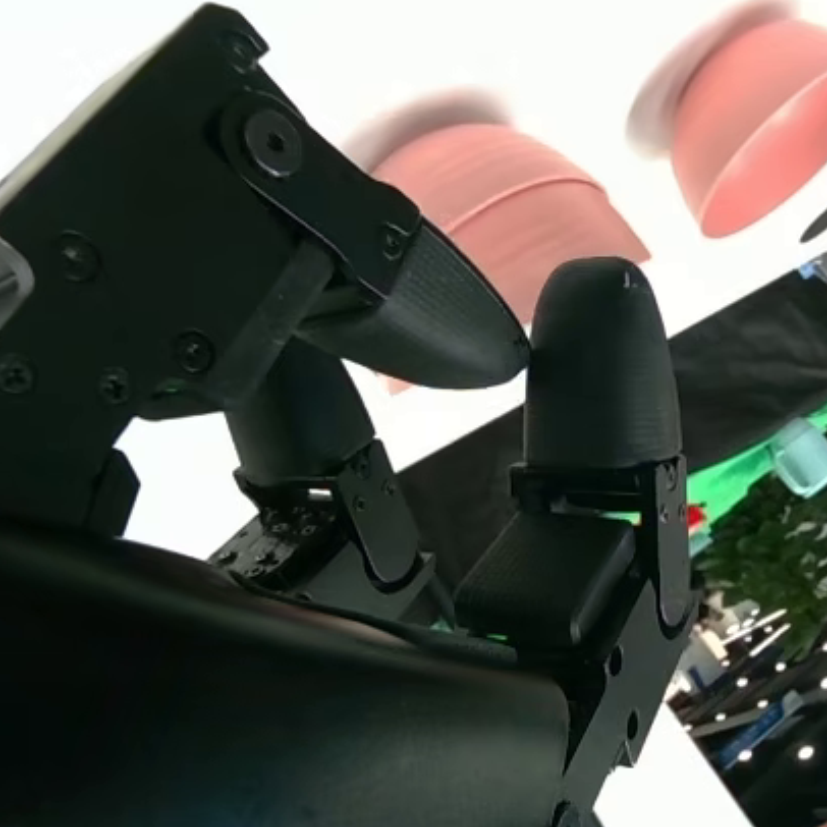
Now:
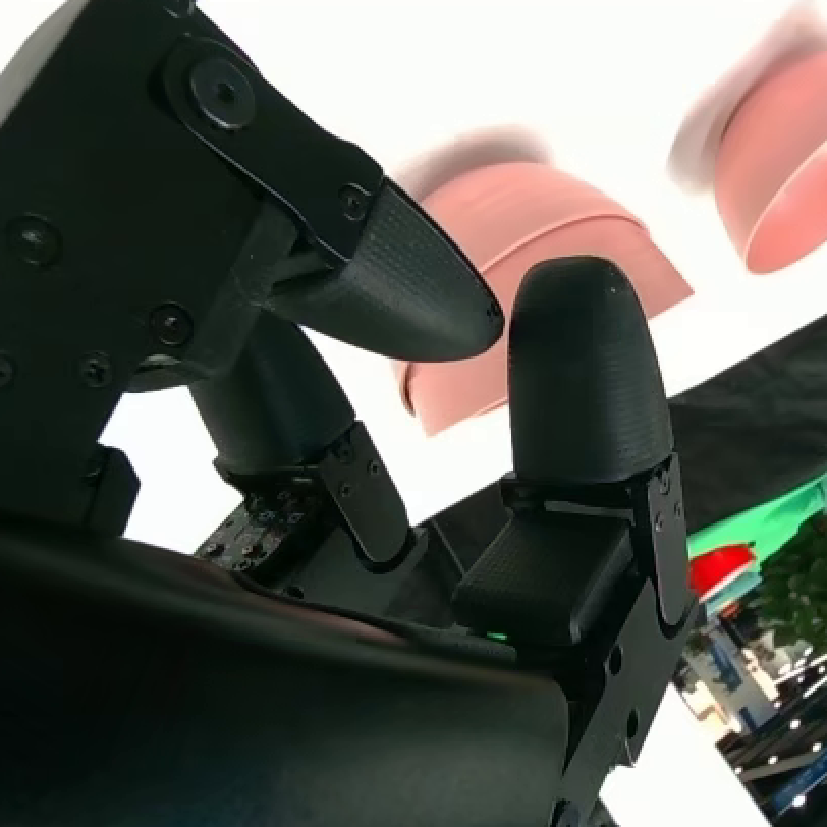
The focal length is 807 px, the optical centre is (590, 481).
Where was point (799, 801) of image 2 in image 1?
[745, 755]
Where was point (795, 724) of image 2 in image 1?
[742, 682]
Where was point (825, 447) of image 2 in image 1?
[775, 409]
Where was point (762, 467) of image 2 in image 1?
[713, 429]
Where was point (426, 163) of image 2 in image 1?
[387, 124]
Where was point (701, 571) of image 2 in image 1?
hidden
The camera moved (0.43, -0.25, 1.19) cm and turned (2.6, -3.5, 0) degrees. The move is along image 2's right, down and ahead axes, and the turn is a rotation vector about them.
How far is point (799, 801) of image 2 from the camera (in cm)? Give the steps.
In image 1: (745, 755)
Lens distortion: small
With the camera's turn undone = (745, 755) rotated by (-2.6, 3.5, 0) degrees = (800, 801)
Disparity in x = 800 − 799 = 1 px, too small to triangulate
Depth ≈ 466.9 cm
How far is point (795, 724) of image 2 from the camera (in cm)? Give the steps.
In image 1: (742, 682)
Lens distortion: small
With the camera's turn undone = (742, 682) rotated by (-2.6, 3.5, 0) degrees = (796, 724)
Disparity in x = 796 − 795 = 1 px, too small to triangulate
Depth ≈ 474.3 cm
